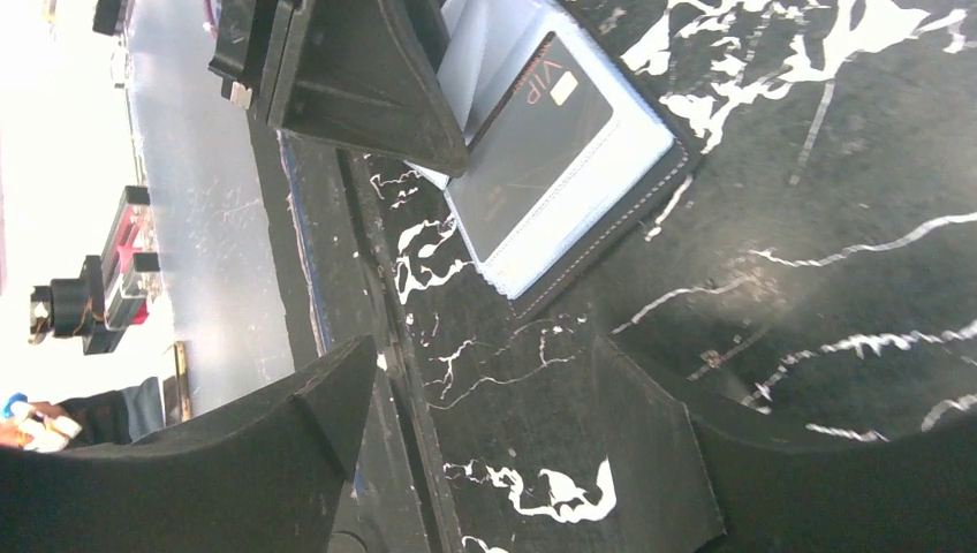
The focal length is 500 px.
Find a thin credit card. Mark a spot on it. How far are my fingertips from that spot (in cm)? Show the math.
Where the fingertips would meet: pixel (483, 345), depth ≈ 14.9 cm
Thin credit card: pixel (551, 114), depth ≈ 19.5 cm
Forward = object depth − fingertip depth = 19.5 − 14.9 = 4.6 cm
Right of the fingertips ≈ 2.6 cm
Down from the fingertips ≈ -8.4 cm
Distance = √(forward² + right² + down²) = √(4.6² + 2.6² + (-8.4)²) = 9.9 cm
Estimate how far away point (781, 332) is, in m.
0.156
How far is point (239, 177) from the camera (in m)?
0.474
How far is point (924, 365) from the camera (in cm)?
13.2
